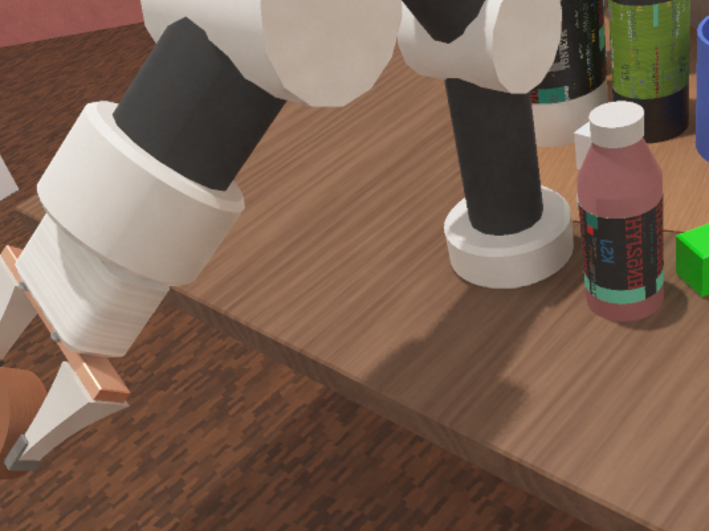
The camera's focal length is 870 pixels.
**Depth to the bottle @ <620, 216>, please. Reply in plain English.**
The depth is 503 mm.

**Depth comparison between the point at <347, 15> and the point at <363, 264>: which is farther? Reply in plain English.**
The point at <363, 264>, it's more distant.

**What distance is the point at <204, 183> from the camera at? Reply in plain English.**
It's 339 mm away.

